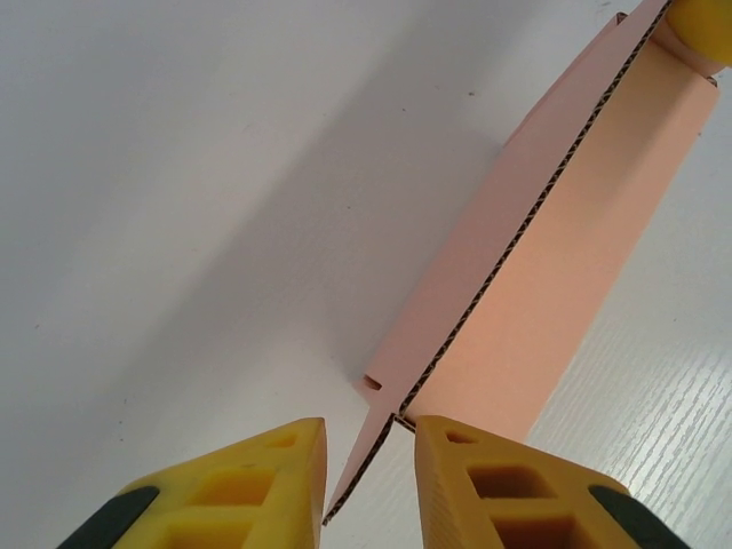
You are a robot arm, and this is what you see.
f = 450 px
- Please compute the straight-line distance between the box at (x=572, y=240) and the spot at (x=172, y=324). Measure in metres.
- 0.197 m
- The box at (x=572, y=240) — depth, in metres?
- 0.136 m
- The spot at (x=236, y=312) or the spot at (x=121, y=56): which one is farther away from the camera?
- the spot at (x=121, y=56)
- Checking: how far is the spot at (x=24, y=511) from my camera right now, in metres?
- 0.220 m
- The spot at (x=682, y=192) — depth, in metres?
- 0.240 m
- In terms of distance from the camera, does the spot at (x=443, y=517) exceed the spot at (x=172, y=324)?
- nope
- distance from camera to the spot at (x=422, y=283), in metres?
- 0.235 m
